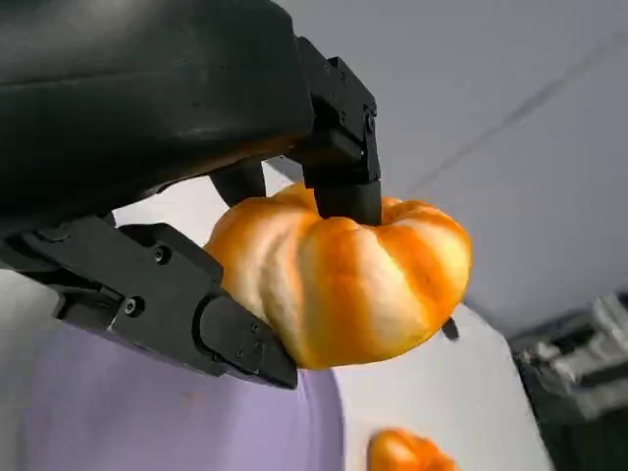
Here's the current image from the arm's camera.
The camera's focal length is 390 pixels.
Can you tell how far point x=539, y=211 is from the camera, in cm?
Roughly 45.6 cm.

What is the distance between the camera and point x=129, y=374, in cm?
21.4 cm from the camera.

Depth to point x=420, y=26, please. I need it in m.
I'd say 0.330 m.

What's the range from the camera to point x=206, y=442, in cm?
Approximately 22.2 cm.

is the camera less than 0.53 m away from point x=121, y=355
yes

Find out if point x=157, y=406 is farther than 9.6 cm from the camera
yes

